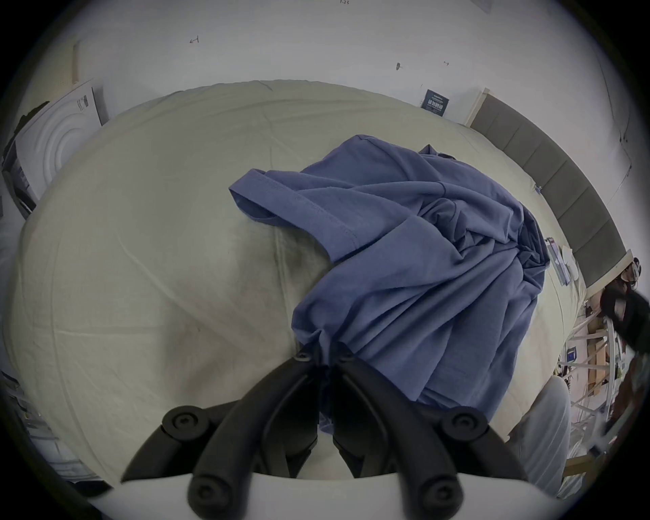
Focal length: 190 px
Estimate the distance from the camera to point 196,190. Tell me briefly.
Close to 157 millimetres.
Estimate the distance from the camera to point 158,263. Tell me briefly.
Close to 116 millimetres.
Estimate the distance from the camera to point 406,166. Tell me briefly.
Close to 187 millimetres.
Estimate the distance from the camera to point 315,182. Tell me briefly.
Close to 161 millimetres.
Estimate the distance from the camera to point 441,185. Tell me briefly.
Close to 171 millimetres.
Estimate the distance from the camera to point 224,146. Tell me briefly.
Close to 200 millimetres.
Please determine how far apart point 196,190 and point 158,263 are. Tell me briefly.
Just about 83 millimetres.
